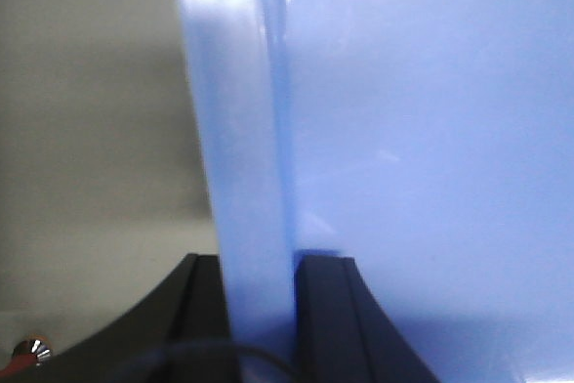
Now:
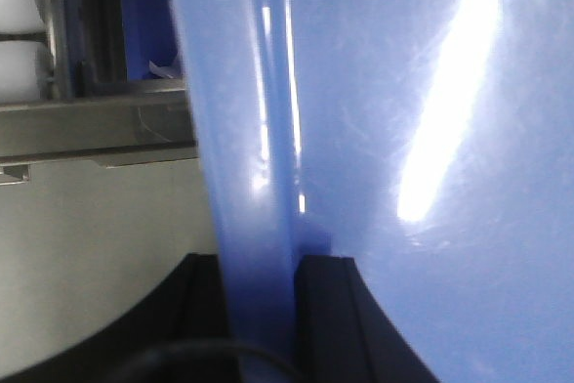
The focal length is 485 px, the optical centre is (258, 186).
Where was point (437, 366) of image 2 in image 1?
[450, 380]
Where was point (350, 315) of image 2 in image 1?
on the gripper
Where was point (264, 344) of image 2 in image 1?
moved
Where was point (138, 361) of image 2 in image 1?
on the gripper
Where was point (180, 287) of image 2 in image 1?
on the gripper
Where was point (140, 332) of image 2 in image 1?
on the gripper
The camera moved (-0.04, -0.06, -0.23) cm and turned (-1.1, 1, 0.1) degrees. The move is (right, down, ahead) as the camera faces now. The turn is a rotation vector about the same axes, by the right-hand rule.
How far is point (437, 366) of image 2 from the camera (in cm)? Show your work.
Same point in image 1: (450, 380)
Lens distortion: small
Corrected for the turn = (450, 380) rotated by (1.1, -1, -0.1) degrees = (439, 368)
Disparity in x = 439 − 437 = 2 px, too small to triangulate
Estimated depth ≈ 14.8 cm
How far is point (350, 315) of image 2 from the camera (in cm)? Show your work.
Same point in image 1: it moves with the camera, so can't triangulate
Estimated depth ≈ 8.7 cm
